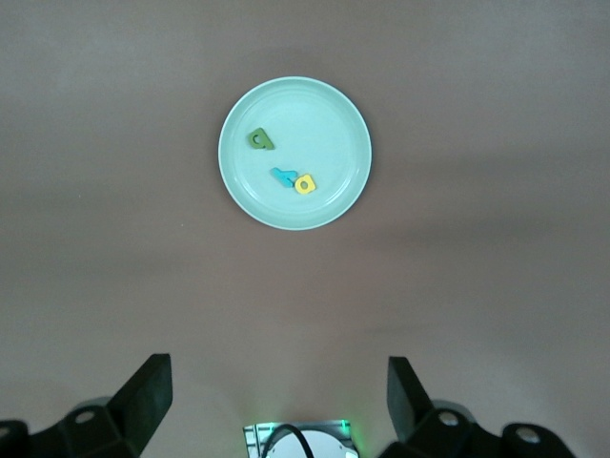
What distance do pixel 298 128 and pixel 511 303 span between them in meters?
0.428

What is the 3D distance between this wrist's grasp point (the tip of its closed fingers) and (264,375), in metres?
0.507

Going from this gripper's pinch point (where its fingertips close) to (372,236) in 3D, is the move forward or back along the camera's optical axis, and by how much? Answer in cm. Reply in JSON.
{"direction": "forward", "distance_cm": 37.7}

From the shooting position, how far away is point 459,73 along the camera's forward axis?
464 millimetres

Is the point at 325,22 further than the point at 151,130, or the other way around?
the point at 151,130

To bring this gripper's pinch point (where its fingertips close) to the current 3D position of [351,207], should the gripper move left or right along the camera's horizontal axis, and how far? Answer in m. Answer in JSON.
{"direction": "right", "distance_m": 0.073}

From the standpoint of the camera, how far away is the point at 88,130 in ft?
1.598

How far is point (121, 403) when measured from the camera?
0.373 ft

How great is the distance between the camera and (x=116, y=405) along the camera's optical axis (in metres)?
0.113

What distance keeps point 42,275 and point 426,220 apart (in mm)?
586

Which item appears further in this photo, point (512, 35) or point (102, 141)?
point (102, 141)

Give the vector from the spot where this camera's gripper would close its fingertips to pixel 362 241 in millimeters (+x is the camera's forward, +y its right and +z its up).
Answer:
(380, 92, 43)

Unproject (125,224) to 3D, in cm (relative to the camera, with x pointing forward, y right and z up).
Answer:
(53.4, -26.5, 0.8)

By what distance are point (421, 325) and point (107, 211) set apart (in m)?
0.511

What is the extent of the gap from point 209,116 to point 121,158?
13.6 cm

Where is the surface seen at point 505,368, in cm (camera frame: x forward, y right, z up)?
(62.5, 33.9, -23.6)

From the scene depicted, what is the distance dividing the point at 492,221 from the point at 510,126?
0.134 m

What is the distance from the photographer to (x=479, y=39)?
0.451 meters

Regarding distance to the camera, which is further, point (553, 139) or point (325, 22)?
point (553, 139)

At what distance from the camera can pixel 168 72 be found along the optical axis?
0.463 metres

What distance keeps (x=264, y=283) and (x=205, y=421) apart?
0.307 metres

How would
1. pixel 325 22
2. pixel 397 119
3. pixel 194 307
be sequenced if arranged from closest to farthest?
pixel 325 22, pixel 397 119, pixel 194 307

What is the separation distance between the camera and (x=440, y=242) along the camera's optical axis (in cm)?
54.4

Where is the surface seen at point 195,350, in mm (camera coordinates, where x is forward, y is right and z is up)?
(612, -186, -200)

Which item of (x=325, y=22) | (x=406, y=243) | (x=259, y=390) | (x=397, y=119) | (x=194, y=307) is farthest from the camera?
(x=259, y=390)

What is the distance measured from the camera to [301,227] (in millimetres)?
513

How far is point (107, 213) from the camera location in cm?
52.8
